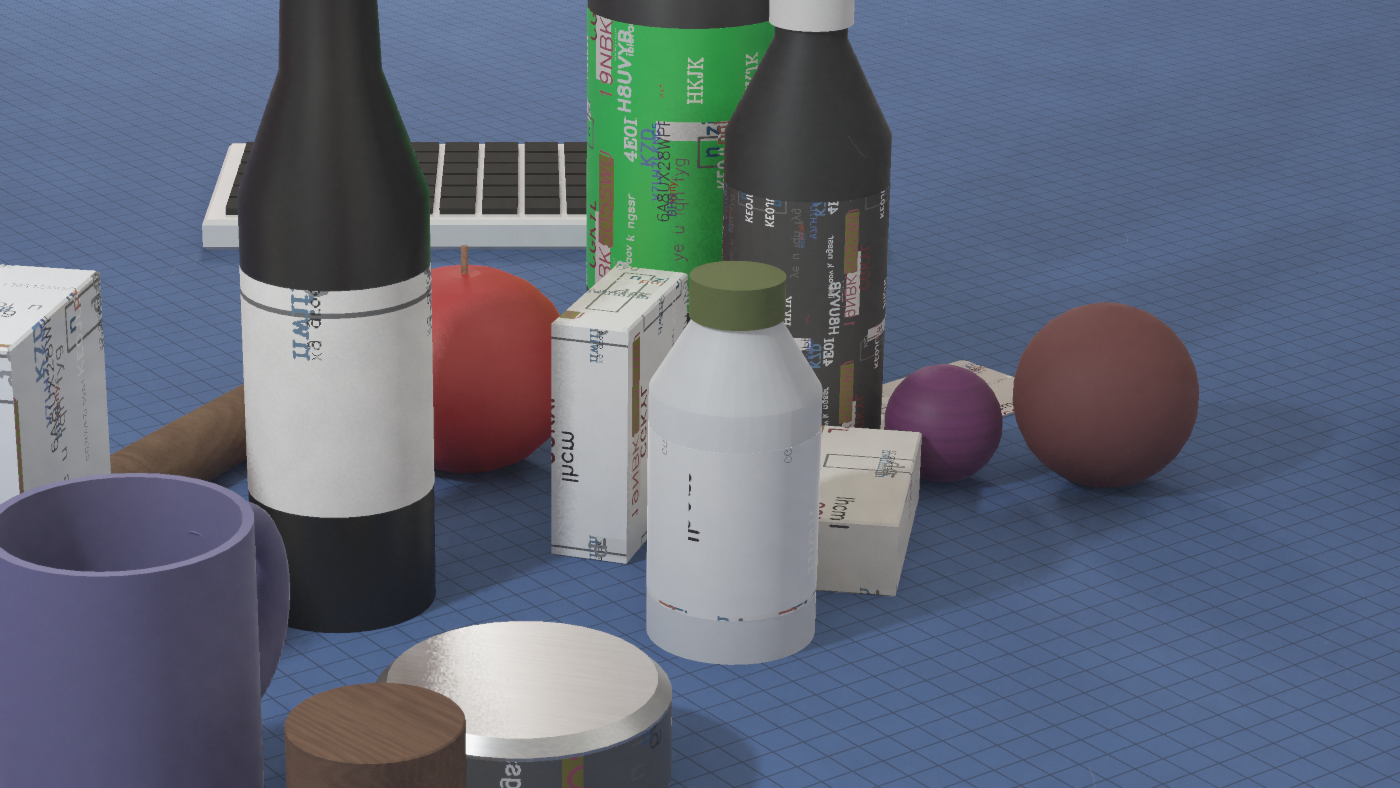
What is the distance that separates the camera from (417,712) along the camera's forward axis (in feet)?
2.556

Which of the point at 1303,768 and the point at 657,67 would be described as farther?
the point at 657,67

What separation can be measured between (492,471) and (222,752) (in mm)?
311

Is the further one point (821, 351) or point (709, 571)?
point (821, 351)

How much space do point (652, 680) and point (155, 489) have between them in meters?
0.149

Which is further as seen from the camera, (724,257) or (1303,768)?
(724,257)

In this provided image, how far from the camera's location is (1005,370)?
121.4 centimetres

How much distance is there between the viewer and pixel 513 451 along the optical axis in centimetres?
108.0

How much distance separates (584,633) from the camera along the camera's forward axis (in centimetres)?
88.8

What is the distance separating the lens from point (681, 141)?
1.127 m

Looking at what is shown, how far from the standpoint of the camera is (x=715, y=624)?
37.29 inches

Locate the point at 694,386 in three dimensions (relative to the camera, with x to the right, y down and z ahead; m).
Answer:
(-0.002, -0.002, 0.928)

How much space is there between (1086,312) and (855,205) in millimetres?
91

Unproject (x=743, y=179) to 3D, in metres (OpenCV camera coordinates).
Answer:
(0.015, -0.076, 1.073)

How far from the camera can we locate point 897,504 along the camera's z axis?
101.0 centimetres

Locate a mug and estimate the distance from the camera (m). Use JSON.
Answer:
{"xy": [137, 636], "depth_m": 0.778}

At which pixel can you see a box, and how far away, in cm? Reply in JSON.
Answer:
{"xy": [608, 408], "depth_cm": 100.6}

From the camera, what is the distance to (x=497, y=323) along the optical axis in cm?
106.5

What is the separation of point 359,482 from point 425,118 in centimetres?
63.6
